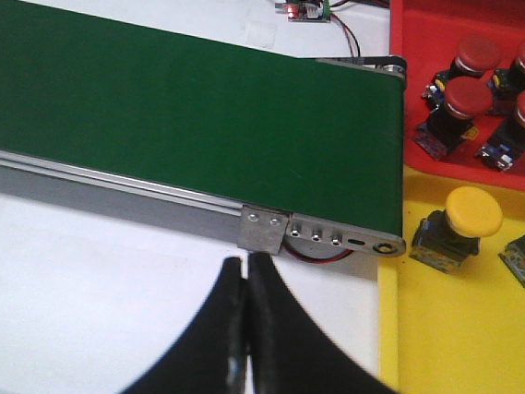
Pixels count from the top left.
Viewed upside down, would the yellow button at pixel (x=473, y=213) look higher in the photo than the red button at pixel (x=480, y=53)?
yes

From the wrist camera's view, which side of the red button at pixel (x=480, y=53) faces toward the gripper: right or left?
left

